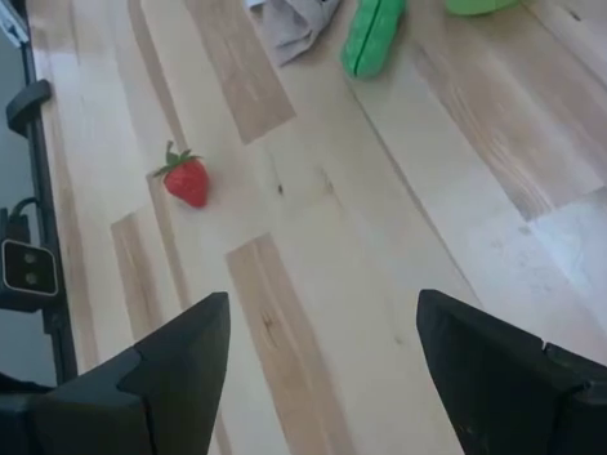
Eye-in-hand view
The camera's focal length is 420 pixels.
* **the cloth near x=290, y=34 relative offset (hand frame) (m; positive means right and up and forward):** -0.007, 0.087, 0.259
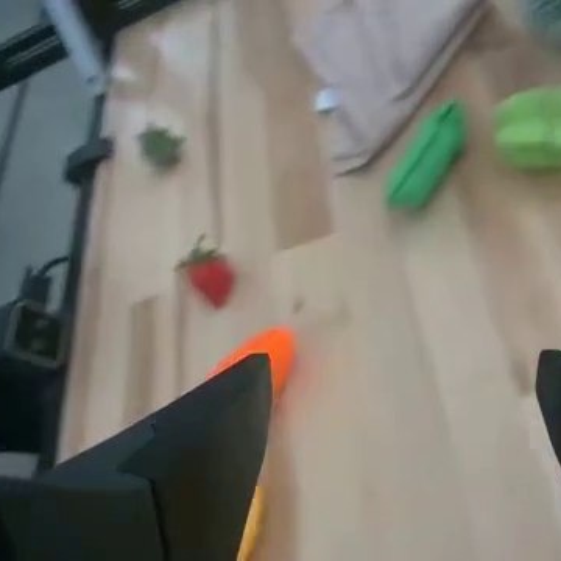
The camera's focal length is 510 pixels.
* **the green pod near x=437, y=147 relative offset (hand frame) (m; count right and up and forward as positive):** 0.042, 0.023, 0.248
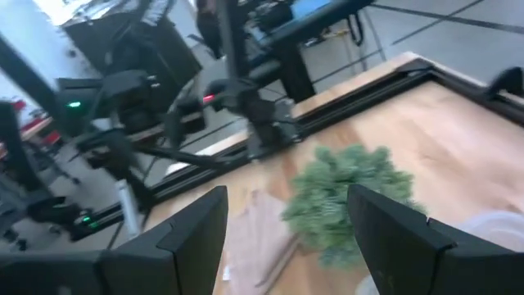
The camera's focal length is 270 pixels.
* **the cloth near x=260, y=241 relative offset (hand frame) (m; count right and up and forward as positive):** -0.015, -0.219, 0.235
